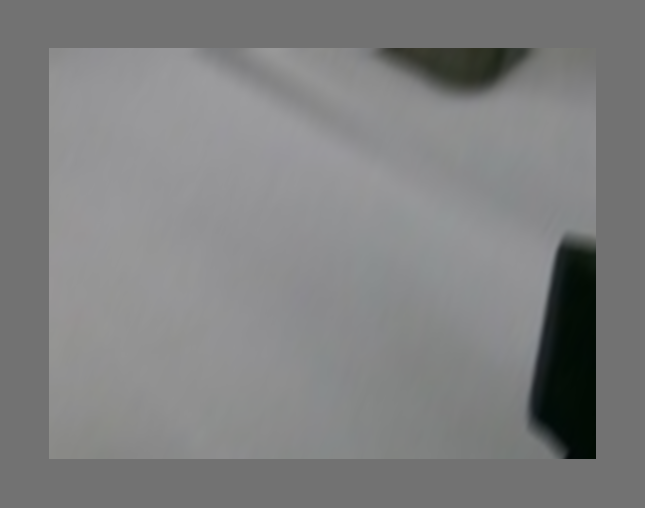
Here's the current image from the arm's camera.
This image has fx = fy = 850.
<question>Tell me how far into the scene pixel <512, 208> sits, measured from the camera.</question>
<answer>about 0.203 metres</answer>
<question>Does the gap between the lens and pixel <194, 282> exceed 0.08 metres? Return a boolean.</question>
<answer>true</answer>
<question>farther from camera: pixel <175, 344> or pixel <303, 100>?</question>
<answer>pixel <303, 100></answer>
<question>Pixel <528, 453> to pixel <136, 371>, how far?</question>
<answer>about 0.075 metres</answer>
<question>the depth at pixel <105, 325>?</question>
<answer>about 0.180 metres</answer>
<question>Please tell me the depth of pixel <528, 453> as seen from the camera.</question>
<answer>about 0.166 metres</answer>
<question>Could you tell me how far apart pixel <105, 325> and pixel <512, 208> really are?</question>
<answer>about 0.094 metres</answer>
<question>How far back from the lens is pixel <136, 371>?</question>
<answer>about 0.173 metres</answer>
